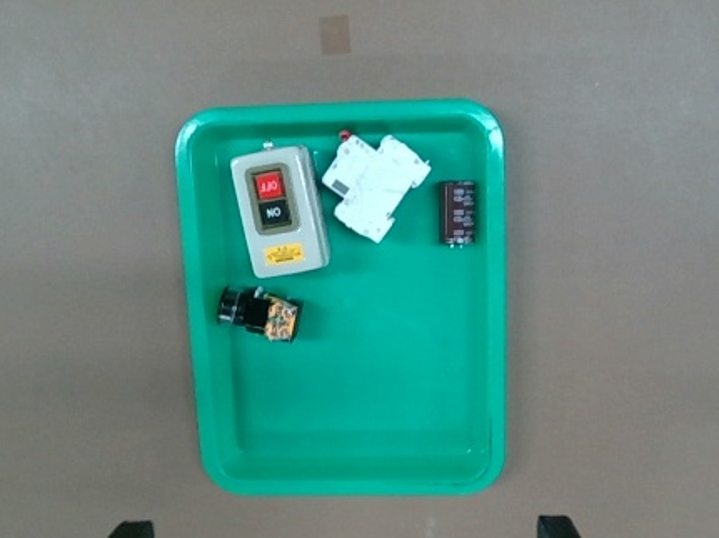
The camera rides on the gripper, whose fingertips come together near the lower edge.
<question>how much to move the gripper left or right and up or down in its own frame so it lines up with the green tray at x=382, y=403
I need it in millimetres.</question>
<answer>3 mm to the right, 77 mm down</answer>
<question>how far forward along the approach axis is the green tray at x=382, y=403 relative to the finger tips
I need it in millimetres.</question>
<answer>404 mm</answer>
